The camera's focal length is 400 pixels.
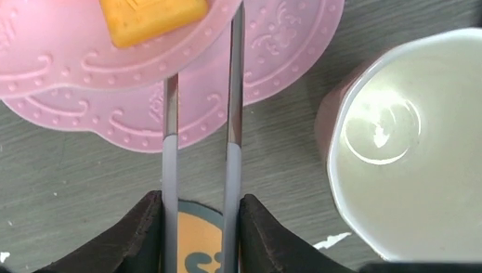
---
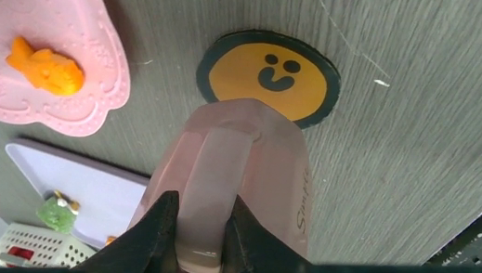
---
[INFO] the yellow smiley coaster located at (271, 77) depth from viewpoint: 24.2 centimeters
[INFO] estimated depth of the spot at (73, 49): 27.3 centimeters
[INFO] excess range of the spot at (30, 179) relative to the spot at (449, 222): 19.0 centimeters
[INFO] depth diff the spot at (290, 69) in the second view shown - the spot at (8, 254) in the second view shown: -47.0 centimeters
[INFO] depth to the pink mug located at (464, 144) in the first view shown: 18.7 centimeters
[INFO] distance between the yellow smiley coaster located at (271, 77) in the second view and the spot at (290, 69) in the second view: 1.4 centimeters
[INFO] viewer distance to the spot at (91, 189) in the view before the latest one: 26.8 centimeters
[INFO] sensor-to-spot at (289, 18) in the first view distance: 23.0 centimeters
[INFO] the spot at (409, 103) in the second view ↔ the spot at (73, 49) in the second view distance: 21.7 centimeters
